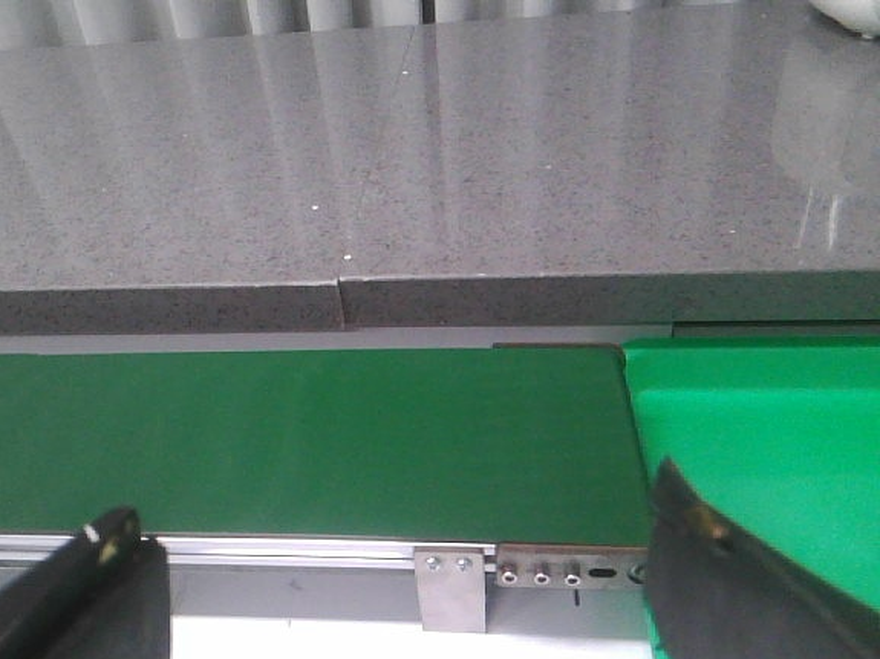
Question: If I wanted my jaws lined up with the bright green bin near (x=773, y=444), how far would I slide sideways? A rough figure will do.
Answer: 24cm to the right

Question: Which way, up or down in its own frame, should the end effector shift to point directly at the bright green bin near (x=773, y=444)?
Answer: down

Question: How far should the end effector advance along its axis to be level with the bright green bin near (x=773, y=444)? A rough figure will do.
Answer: 33cm

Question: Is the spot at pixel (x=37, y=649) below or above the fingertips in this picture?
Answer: below

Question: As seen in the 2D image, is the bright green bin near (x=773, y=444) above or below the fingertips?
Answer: above

